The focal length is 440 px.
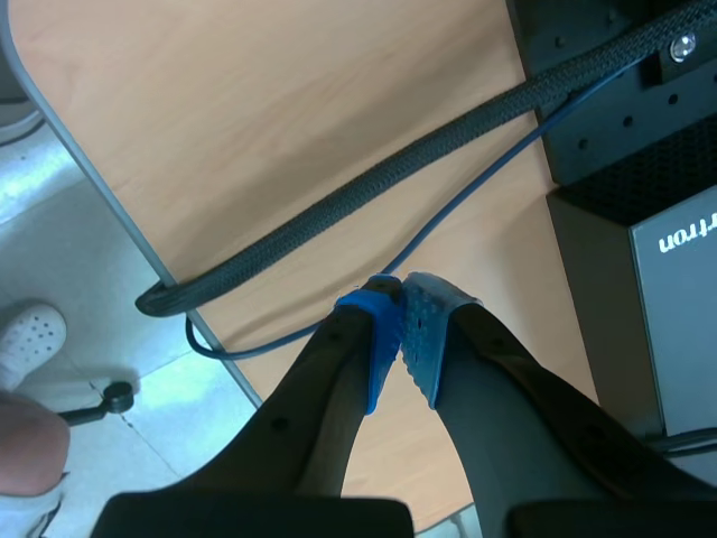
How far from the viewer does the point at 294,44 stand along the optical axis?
0.226 meters

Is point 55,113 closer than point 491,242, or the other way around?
point 55,113

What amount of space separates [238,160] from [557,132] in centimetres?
18.6

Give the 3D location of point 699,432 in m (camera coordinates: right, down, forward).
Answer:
(0.191, 0.087, 0.247)

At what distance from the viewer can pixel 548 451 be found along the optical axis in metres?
0.067

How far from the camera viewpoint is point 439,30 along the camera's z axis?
235 millimetres

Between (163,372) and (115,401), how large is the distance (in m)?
0.121

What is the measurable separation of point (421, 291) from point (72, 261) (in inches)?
41.49

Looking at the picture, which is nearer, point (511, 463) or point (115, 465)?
point (511, 463)

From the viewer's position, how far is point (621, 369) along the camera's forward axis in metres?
0.290

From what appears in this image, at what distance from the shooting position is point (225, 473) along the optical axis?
6.0cm

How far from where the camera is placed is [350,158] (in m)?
0.252

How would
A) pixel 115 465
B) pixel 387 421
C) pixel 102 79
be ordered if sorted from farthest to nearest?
pixel 115 465
pixel 387 421
pixel 102 79

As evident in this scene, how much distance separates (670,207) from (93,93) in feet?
0.956

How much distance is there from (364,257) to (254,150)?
90 millimetres

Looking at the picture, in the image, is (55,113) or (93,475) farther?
(93,475)

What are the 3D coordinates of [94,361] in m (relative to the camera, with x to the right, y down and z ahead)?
(-0.641, 0.200, 1.046)

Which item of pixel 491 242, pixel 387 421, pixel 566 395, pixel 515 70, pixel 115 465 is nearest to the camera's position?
pixel 566 395

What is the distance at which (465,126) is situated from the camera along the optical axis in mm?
224

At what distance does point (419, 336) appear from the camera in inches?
4.75

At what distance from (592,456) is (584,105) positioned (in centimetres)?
25.0

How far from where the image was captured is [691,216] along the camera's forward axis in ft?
0.704

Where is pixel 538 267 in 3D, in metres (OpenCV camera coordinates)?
(0.121, -0.007, 0.301)
